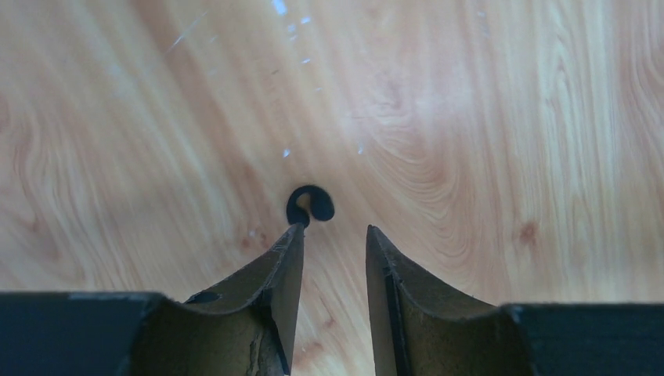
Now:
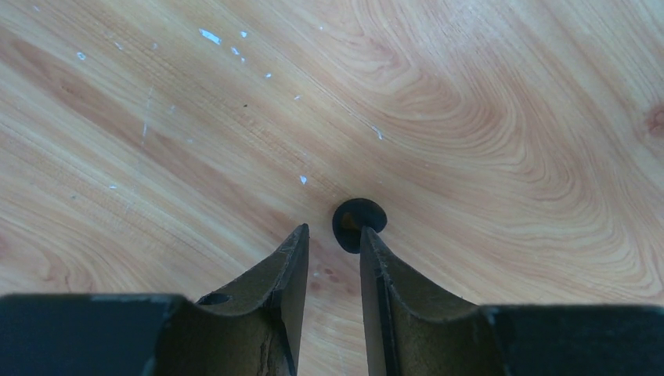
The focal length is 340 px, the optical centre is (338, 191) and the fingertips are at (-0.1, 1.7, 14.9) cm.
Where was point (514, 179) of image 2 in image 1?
[431, 229]
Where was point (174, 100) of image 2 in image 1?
[219, 33]
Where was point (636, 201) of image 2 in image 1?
[492, 280]
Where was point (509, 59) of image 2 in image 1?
[467, 146]
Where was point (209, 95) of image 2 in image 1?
[250, 47]
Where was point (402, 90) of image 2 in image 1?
[392, 127]
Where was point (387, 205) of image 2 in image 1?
[337, 205]
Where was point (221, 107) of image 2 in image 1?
[254, 62]
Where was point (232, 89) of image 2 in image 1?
[271, 54]
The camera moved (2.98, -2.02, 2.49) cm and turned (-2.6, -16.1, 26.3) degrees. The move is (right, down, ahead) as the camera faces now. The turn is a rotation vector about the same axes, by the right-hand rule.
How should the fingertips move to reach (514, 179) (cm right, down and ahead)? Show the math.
Match in image 1: (431, 229)
Lens distortion: small
Corrected for the turn = (431, 229) rotated by (2.6, 16.1, -26.3) degrees = (547, 143)
Disparity in y = 143 - 179 = -36 px
Pixels from centre = 143 - 191 = -48 px
Depth = (focal length · move down - pixels from centre · move ahead) / disparity = (340 · (-2.02) - (-48) · 2.49) / (-36) = (-686.8 - (-119.52)) / (-36) = -567.28 / (-36) = 15.8 cm
Right of the camera = (x - centre x) · depth / focal length = (514 - 338) · 15.8 / 340 = 8.2 cm
Down from the camera = (y - centre y) · depth / focal length = (179 - 191) · 15.8 / 340 = -0.6 cm
Offset = (right, down, depth) - fingertips = (8.2, -0.6, 15.8) - (-0.1, 1.7, 14.9) = (8.3, -2.3, 0.9) cm
Is that point where the fingertips would close? no
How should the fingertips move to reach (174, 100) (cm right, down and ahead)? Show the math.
Match in image 1: (219, 33)
Lens distortion: small
Corrected for the turn = (219, 33) rotated by (2.6, 16.1, -26.3) degrees = (259, 72)
Disparity in x = 259 - 174 = 85 px
Pixels from centre = 259 - 338 = -79 px
Depth = (focal length · move right - pixels from centre · move ahead) / disparity = (340 · 2.98 - (-79) · 2.49) / 85 = (1013.2 - (-196.71)) / 85 = 1209.91 / 85 = 14.2 cm
Right of the camera = (x - centre x) · depth / focal length = (174 - 338) · 14.2 / 340 = -6.8 cm
Down from the camera = (y - centre y) · depth / focal length = (100 - 191) · 14.2 / 340 = -3.8 cm
Offset = (right, down, depth) - fingertips = (-6.8, -3.8, 14.2) - (-0.1, 1.7, 14.9) = (-6.7, -5.5, -0.7) cm
Is that point where the fingertips would close? no
